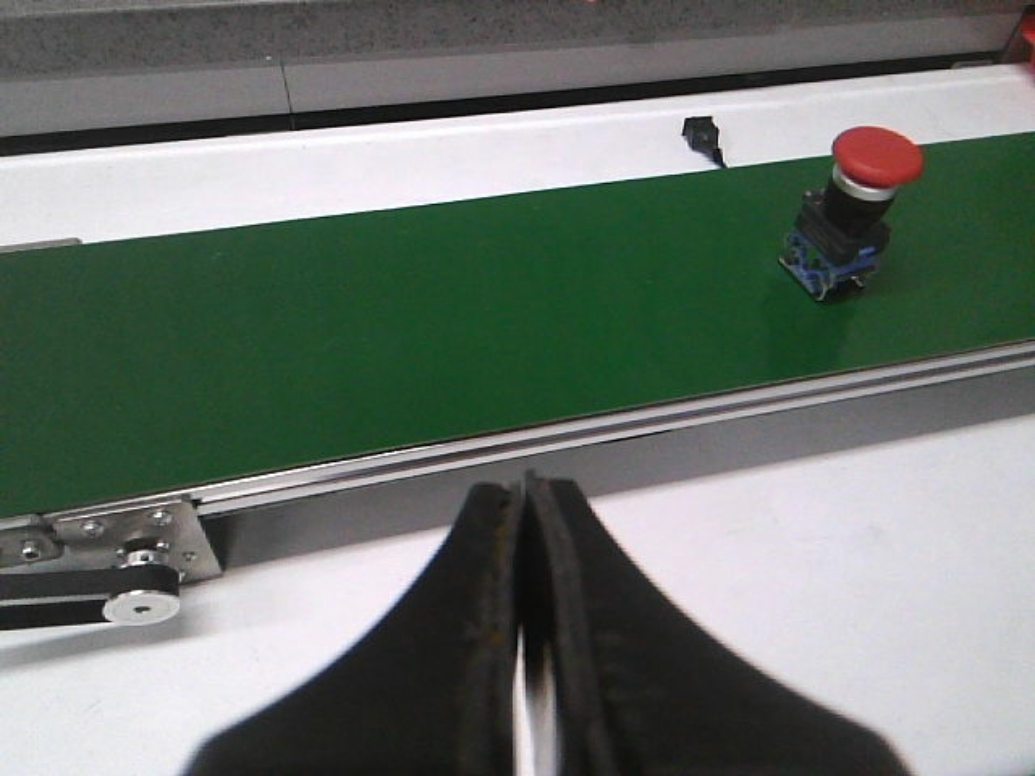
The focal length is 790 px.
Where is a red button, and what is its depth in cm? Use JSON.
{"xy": [875, 157], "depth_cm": 32.6}
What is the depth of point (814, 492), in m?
0.398
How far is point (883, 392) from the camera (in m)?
0.376
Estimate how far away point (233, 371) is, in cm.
34.5
